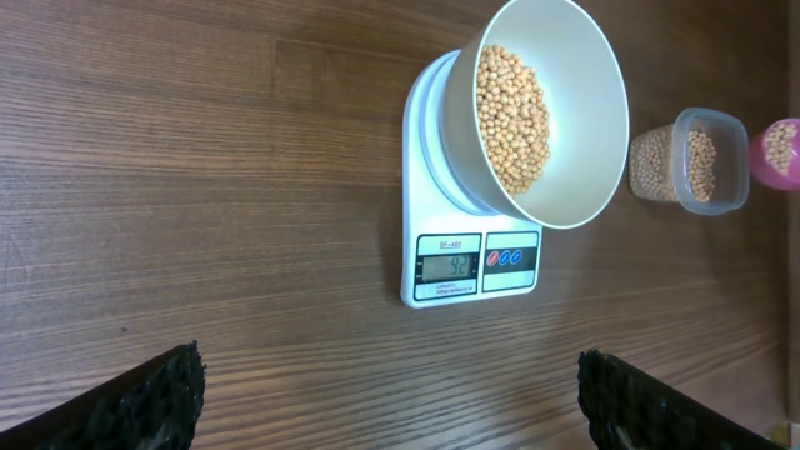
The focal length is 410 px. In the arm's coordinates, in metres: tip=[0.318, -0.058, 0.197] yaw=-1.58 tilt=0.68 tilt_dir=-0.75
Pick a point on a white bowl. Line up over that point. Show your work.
White bowl: at (545, 30)
Spot straight below the gripper: (254, 281)
Gap right in the image ~ 0.202 m
Gap up in the image ~ 0.195 m
Image right, in the arm's axes = (cos(yaw), sin(yaw)) = (cos(-1.58), sin(-1.58)) = (-0.009, -1.000)
Image up, in the arm's axes = (-sin(yaw), cos(yaw)) = (1.000, -0.009)
Move = gap right * image right + gap up * image up = 0.202 * (-0.009, -1.000) + 0.195 * (1.000, -0.009) = (0.193, -0.204) m
New position = tip + move = (0.318, -0.058) + (0.193, -0.204) = (0.511, -0.262) m
Distance to move = sqrt(0.193**2 + (-0.204)**2) = 0.281 m
Lined up before the move (within 0.02 m)? 0.281 >= 0.02, so no
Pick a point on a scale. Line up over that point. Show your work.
Scale: at (470, 248)
Spot straight below the gripper: (254, 281)
Gap right in the image ~ 0.176 m
Gap up in the image ~ 0.023 m
Image right, in the arm's axes = (cos(yaw), sin(yaw)) = (cos(-1.58), sin(-1.58)) = (-0.009, -1.000)
Image up, in the arm's axes = (-sin(yaw), cos(yaw)) = (1.000, -0.009)
Move = gap right * image right + gap up * image up = 0.176 * (-0.009, -1.000) + 0.023 * (1.000, -0.009) = (0.021, -0.176) m
New position = tip + move = (0.318, -0.058) + (0.021, -0.176) = (0.339, -0.234) m
Distance to move = sqrt(0.021**2 + (-0.176)**2) = 0.177 m
Lined up before the move (within 0.02 m)? 0.177 >= 0.02, so no
